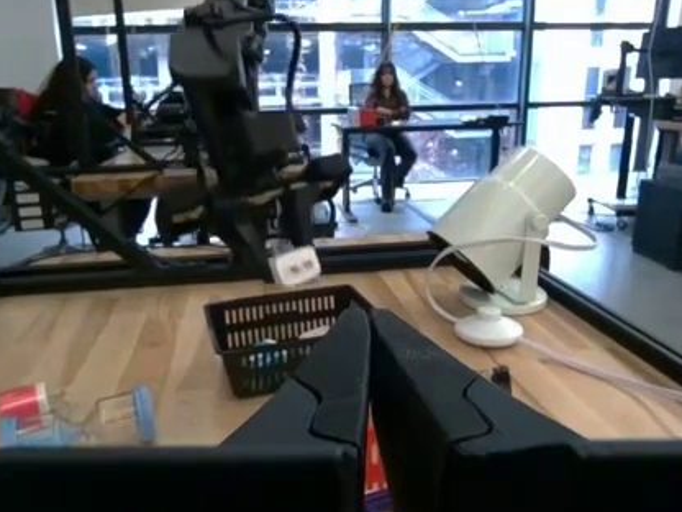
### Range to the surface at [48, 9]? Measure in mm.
3281 millimeters

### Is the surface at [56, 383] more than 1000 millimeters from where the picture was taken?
no

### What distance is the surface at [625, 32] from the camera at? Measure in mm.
4604 millimeters

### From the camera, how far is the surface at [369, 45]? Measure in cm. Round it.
439 centimeters

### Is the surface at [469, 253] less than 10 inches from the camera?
no

